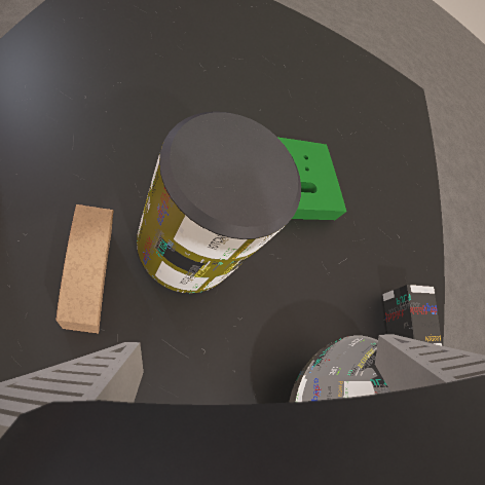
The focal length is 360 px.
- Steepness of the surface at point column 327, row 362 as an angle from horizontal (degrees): 48
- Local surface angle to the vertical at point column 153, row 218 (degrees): 0
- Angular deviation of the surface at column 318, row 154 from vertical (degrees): 90
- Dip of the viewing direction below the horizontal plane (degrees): 59
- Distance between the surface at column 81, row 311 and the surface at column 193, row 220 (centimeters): 9.0
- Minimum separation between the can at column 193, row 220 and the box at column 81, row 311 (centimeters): 1.9
